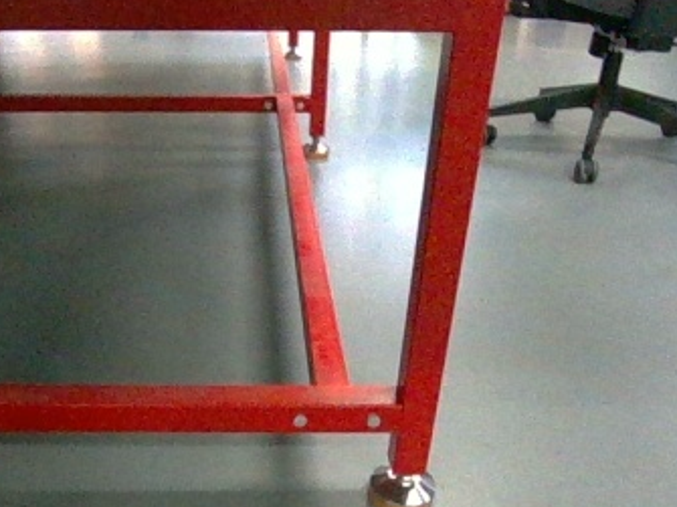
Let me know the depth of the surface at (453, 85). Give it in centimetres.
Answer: 72.9 cm.
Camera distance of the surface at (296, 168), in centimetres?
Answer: 158.6 cm.
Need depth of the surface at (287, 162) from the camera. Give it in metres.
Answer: 1.626 m.
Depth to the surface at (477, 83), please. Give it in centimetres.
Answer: 73.2 cm.
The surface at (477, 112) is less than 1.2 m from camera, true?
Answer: Yes.
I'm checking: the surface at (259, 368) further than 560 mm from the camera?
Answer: Yes.
